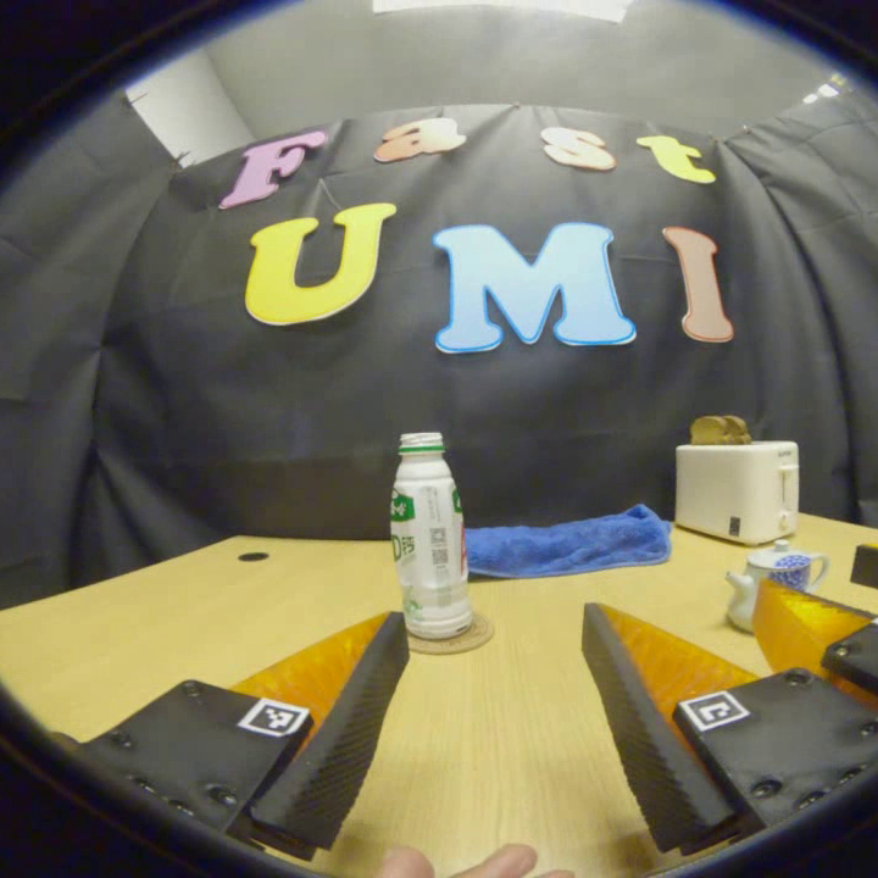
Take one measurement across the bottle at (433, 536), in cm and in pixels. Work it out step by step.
Physical size: about 6.4 cm
Edges: (392, 541), (463, 533)
Apparent size = sqrt((463 - 392)^2 + (541 - 533)^2) = 71 px
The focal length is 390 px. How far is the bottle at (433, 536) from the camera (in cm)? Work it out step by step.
Depth = focal length * physical size / apparent size = 390 * 6.4 / 71 = 35.2 cm
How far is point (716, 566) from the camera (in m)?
0.442
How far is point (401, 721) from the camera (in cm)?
20.4
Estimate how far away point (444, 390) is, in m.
0.716
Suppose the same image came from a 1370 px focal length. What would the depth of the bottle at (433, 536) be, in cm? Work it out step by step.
Depth = focal length * physical size / apparent size = 1370 * 6.4 / 71 = 123.5 cm
